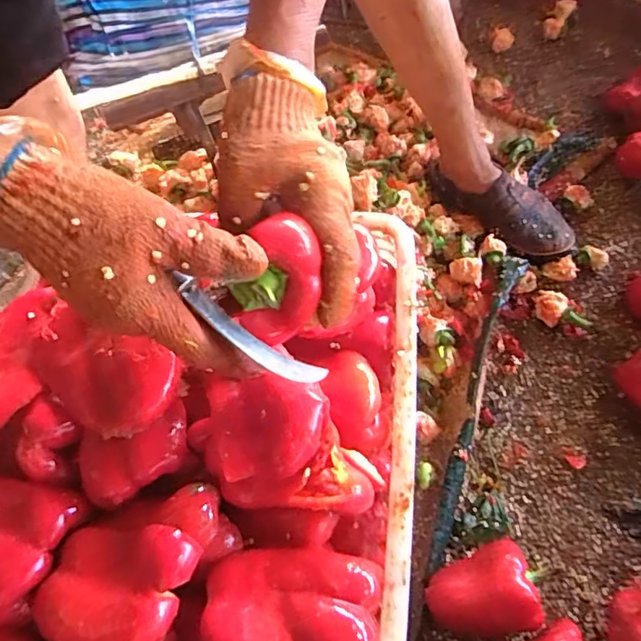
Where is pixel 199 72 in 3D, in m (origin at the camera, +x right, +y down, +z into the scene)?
(-0.139, -0.288, 0.602)

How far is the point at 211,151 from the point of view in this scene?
30.19 inches

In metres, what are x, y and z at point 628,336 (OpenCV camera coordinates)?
(0.415, 0.020, 0.681)

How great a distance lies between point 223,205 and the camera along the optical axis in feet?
0.977

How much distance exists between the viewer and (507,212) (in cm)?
69.3

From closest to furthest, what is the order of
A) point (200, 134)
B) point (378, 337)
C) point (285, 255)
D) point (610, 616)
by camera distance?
point (285, 255) < point (378, 337) < point (610, 616) < point (200, 134)

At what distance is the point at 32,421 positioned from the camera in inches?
15.69

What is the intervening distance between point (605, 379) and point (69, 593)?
24.48 inches

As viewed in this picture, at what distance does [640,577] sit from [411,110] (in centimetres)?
68.9

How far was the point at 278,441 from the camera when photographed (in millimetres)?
334

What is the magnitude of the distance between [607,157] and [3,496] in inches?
34.96

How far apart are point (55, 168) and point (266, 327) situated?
0.129m

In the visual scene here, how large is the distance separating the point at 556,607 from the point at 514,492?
12.1cm

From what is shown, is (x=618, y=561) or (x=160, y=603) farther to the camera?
(x=618, y=561)

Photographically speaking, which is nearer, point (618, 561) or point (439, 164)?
point (618, 561)

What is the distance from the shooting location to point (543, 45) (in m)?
0.927

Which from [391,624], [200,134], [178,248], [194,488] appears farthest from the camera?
[200,134]

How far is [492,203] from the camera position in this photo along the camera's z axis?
0.700m

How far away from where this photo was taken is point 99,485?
1.269 feet

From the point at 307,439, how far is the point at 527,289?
0.495 metres

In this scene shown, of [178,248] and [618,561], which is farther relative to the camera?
[618,561]

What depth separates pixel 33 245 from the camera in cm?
25.1

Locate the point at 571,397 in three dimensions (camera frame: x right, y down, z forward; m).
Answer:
(0.324, 0.098, 0.659)
